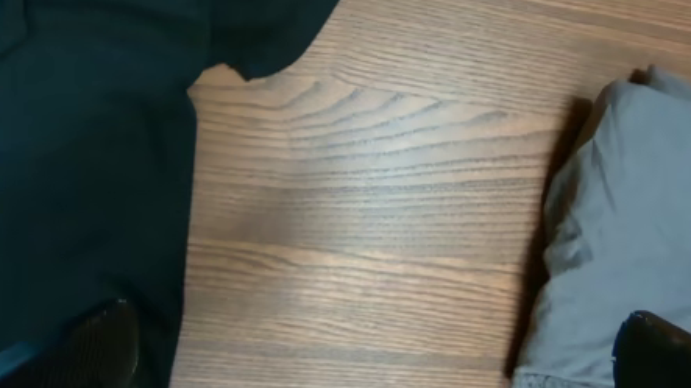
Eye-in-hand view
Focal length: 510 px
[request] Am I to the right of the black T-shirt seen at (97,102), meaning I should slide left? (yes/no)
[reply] Yes
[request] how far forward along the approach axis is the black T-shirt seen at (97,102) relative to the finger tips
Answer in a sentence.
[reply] The approach depth from the fingertips to the black T-shirt seen at (97,102) is about 8.7 inches.
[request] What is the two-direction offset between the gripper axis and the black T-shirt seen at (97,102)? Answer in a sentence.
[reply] Move the gripper 6.9 inches to the left and 1.5 inches down.
